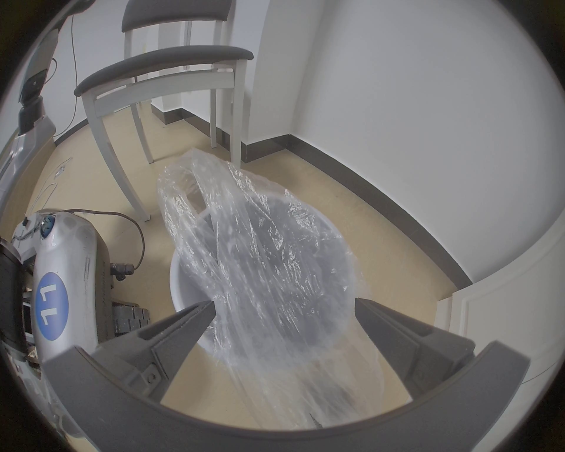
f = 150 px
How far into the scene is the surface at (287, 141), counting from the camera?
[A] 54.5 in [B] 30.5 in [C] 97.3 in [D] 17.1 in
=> B
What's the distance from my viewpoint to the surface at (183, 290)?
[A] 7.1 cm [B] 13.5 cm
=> B
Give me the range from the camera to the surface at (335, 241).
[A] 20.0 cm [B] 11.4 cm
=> A
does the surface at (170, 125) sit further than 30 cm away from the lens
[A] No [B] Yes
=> B
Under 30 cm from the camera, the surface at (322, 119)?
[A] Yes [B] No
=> B
